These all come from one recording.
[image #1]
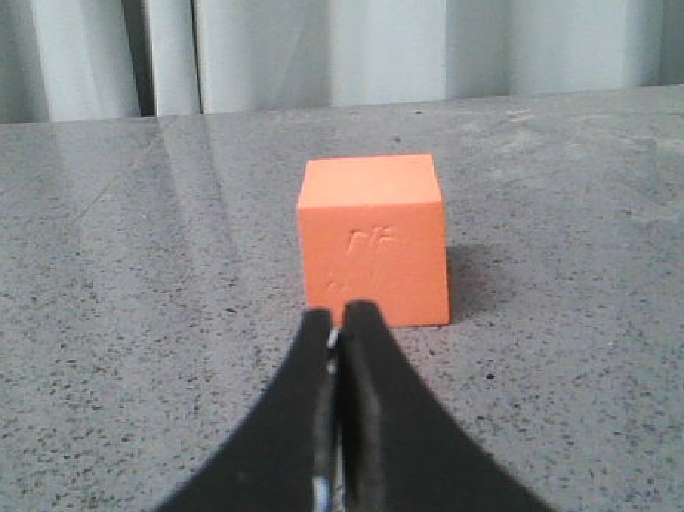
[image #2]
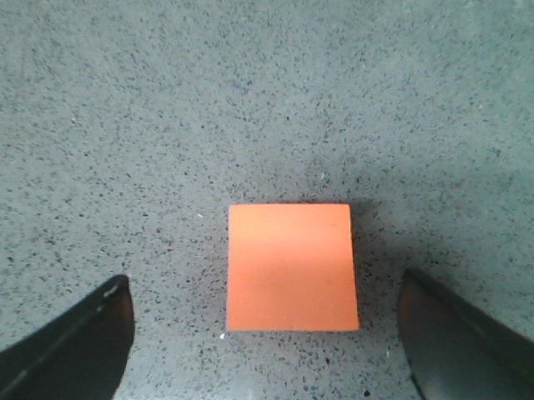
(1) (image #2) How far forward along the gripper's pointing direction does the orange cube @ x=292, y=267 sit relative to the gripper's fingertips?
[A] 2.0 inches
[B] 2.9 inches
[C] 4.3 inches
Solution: B
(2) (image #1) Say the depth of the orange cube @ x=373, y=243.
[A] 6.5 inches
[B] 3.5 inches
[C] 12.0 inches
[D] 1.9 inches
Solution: C
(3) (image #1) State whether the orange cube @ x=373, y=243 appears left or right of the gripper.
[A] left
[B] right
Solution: B
